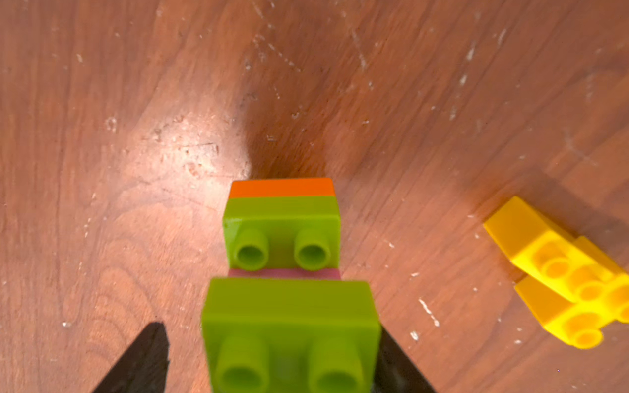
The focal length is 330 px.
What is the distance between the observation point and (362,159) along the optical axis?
124 millimetres

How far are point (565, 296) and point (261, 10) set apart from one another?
0.140m

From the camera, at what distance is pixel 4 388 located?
188mm

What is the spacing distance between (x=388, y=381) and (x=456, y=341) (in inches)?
4.25

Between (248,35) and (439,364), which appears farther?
(439,364)

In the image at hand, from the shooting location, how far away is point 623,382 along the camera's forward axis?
0.200 m

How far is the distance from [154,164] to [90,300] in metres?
0.083

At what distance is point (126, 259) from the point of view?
14.3 cm

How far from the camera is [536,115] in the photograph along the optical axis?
0.397ft

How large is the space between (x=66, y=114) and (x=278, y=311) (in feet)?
0.329

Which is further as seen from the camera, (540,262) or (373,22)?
(540,262)

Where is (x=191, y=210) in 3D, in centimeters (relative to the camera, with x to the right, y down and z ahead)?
(-5.0, 0.5, 13.1)

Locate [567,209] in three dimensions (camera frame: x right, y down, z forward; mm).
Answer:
(93, 3, 142)

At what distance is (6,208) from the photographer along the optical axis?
126mm

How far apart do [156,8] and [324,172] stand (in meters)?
0.077

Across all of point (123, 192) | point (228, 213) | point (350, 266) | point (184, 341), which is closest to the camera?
point (228, 213)

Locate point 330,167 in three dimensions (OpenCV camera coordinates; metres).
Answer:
(0.005, -0.011, 0.125)

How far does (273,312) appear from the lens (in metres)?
0.077

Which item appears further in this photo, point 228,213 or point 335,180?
point 335,180

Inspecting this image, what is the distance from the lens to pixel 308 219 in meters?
0.097

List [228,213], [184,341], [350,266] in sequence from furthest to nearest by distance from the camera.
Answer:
[184,341], [350,266], [228,213]

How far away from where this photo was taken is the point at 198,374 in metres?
0.185

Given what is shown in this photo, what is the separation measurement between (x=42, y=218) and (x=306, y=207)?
11.7 cm
